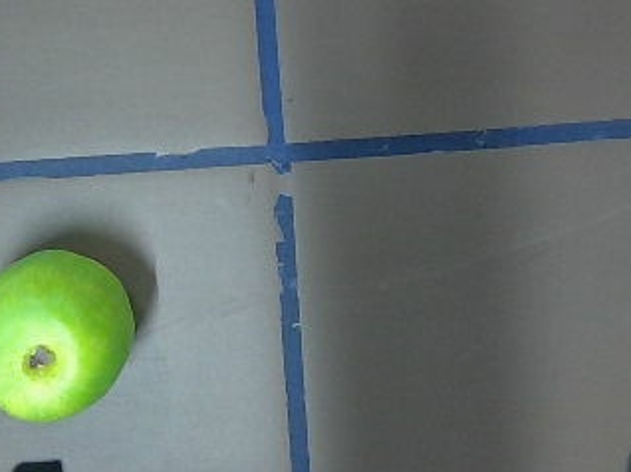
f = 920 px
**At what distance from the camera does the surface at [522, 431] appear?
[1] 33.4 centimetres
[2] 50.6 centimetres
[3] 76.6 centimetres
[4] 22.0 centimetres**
[2]

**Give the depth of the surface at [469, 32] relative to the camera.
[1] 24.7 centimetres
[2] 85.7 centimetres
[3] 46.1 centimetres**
[3]

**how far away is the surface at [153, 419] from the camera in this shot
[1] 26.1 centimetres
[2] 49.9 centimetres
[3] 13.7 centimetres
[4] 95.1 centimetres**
[2]

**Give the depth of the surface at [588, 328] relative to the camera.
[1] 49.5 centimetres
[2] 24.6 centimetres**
[1]

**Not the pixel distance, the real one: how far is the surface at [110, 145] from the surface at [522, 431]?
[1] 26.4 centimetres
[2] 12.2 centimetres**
[1]

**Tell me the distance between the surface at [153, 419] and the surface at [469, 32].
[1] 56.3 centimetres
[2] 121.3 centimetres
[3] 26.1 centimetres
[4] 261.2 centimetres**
[3]

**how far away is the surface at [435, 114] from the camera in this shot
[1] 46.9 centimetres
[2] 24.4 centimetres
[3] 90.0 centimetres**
[1]

